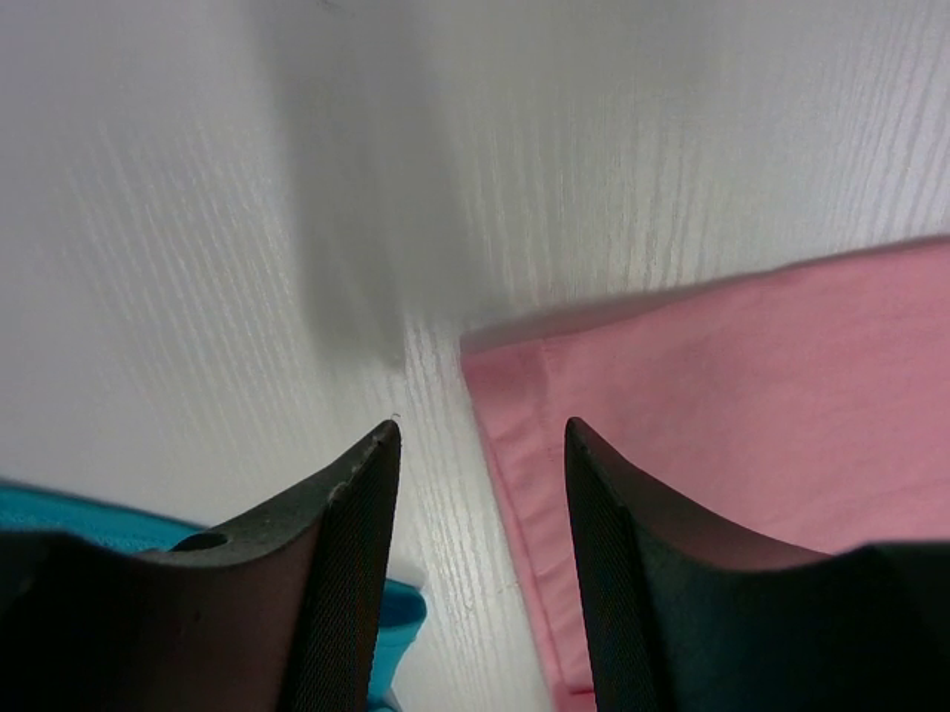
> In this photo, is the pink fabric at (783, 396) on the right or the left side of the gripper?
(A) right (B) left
A
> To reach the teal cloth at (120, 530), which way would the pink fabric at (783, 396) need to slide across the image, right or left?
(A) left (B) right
A
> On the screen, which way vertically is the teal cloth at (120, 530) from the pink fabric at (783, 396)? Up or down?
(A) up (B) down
B
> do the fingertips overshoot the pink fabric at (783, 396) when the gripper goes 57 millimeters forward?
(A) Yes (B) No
A
